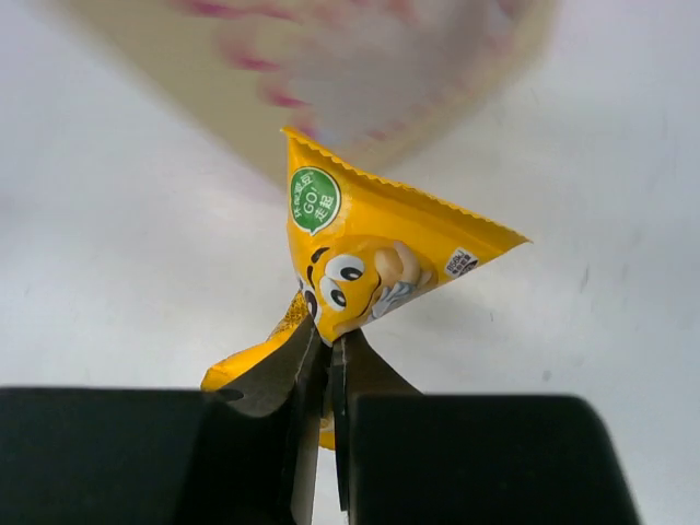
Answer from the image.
greater camera distance (point [604, 195], the packet at [366, 257]) = point [604, 195]
more distant: point [473, 178] or point [79, 242] = point [79, 242]
point [654, 199] distance from the packet at [366, 257] (centimeters) = 27.0
point [654, 199] depth estimate (centimeters) = 28.3
point [426, 234] camera depth (centimeters) = 10.6
